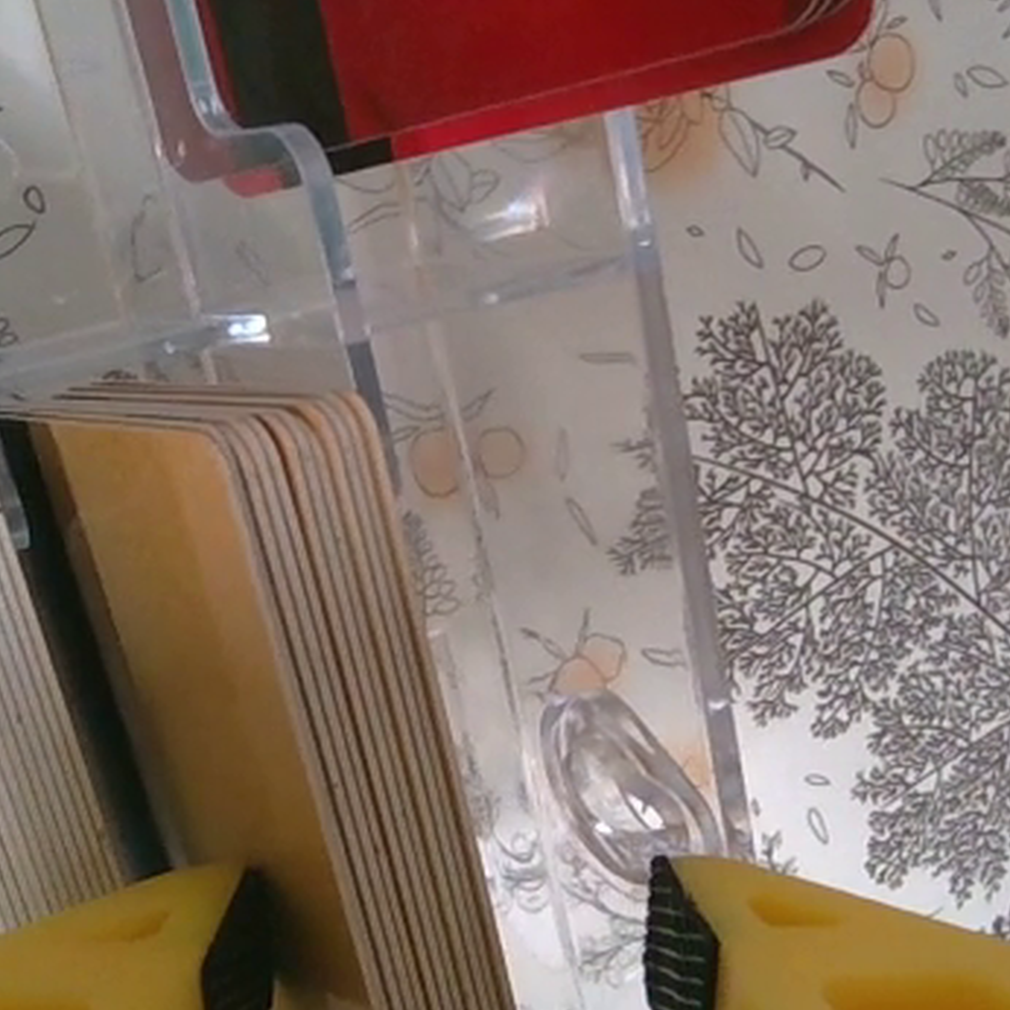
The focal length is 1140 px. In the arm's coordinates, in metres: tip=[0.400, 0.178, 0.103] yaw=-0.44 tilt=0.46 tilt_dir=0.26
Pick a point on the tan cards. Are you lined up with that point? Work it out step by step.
Tan cards: at (237, 658)
Where the gripper would land: (460, 912)
Offset right in the image ≈ -0.017 m
Offset up in the image ≈ 0.025 m
Image right, in the arm's axes = (cos(yaw), sin(yaw)) = (cos(-0.44), sin(-0.44)) = (0.905, -0.426)
Image up, in the arm's axes = (-sin(yaw), cos(yaw)) = (0.426, 0.905)
Move = offset right × image right + offset up × image up = -0.017 × (0.905, -0.426) + 0.025 × (0.426, 0.905) = (-0.005, 0.030) m
New position = tip + move = (0.400, 0.178) + (-0.005, 0.030) = (0.395, 0.208) m
Length of the move = √((-0.005)² + 0.030²) = 0.030 m
Lined up (within 0.02 m)? 0.030 ≥ 0.02, so no
